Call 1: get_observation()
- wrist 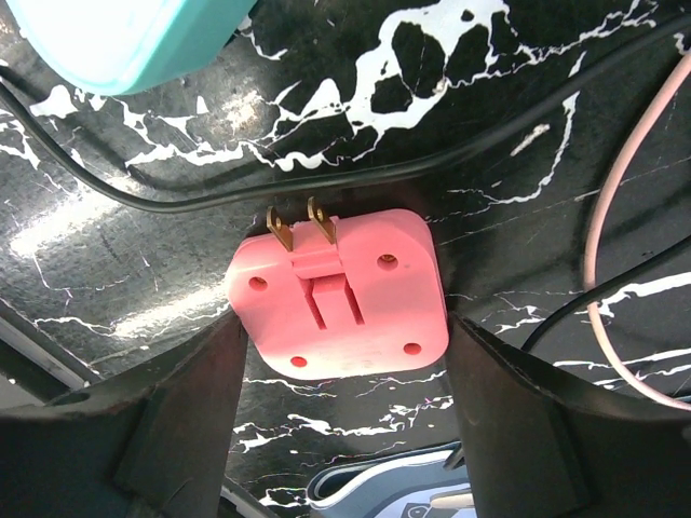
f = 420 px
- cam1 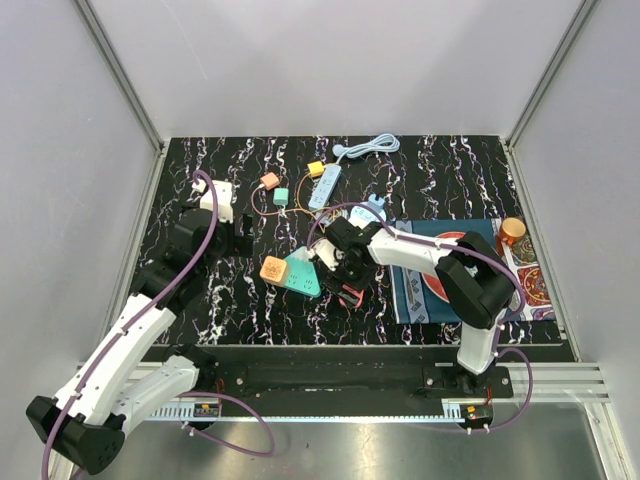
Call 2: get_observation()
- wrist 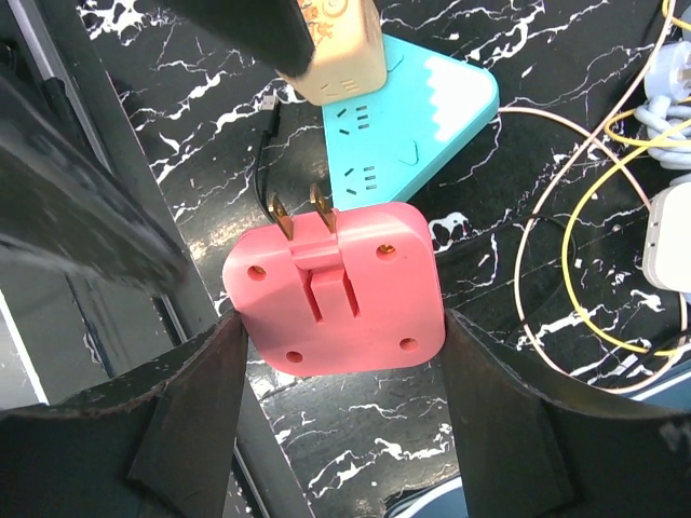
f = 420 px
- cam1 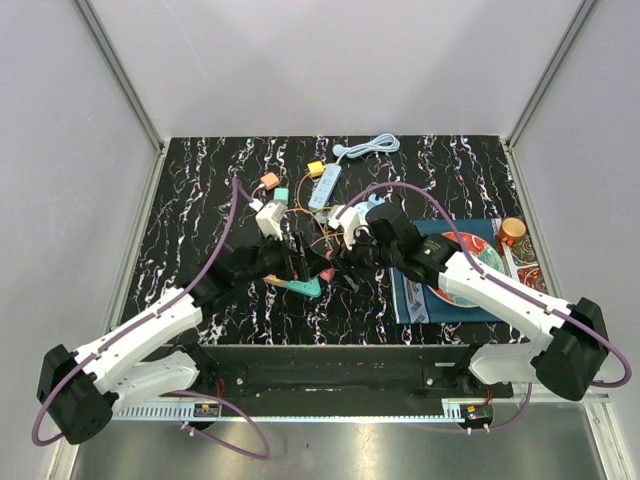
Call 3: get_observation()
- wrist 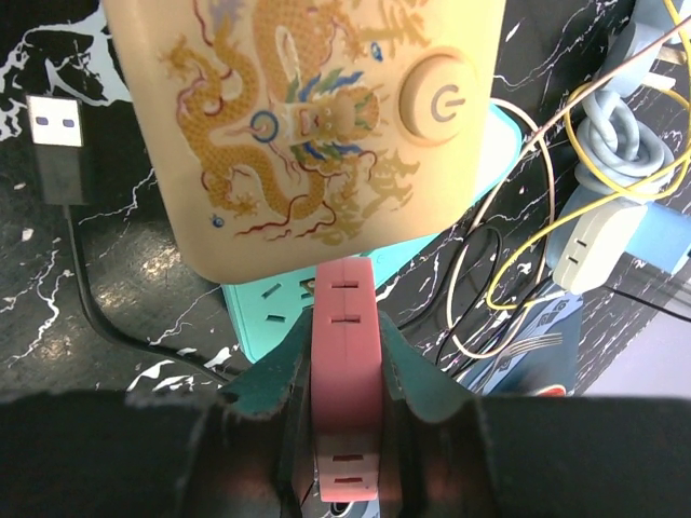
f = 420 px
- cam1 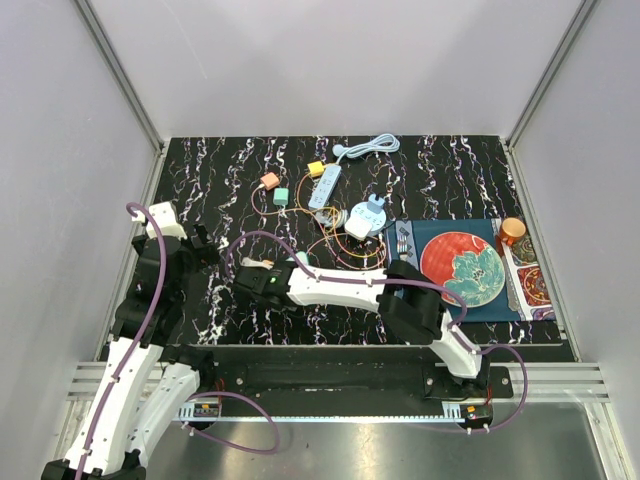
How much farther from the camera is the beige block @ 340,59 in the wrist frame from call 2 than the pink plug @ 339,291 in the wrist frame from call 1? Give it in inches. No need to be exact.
4 inches
